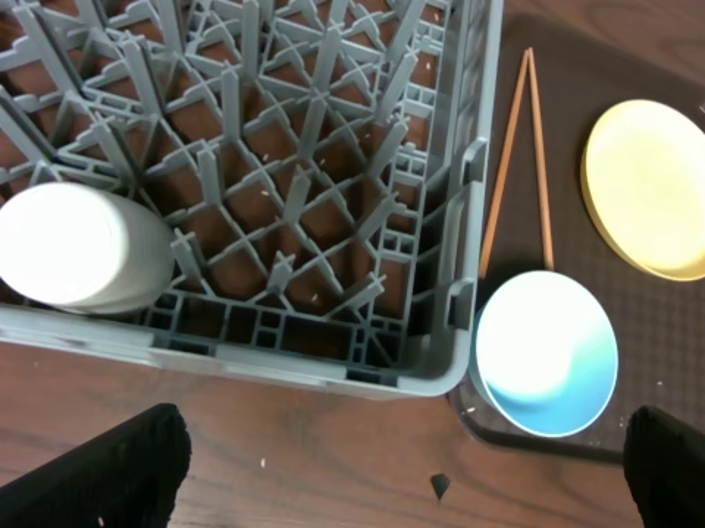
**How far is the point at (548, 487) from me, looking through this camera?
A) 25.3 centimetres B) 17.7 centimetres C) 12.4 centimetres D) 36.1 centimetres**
D

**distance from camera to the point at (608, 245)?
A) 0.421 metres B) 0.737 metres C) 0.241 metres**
A

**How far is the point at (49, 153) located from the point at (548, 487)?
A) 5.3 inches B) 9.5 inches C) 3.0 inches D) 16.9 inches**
D

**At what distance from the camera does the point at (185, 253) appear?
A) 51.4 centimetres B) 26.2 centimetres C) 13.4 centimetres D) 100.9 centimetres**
B

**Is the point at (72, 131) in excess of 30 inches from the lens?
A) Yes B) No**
B

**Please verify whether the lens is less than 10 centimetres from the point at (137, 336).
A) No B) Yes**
A

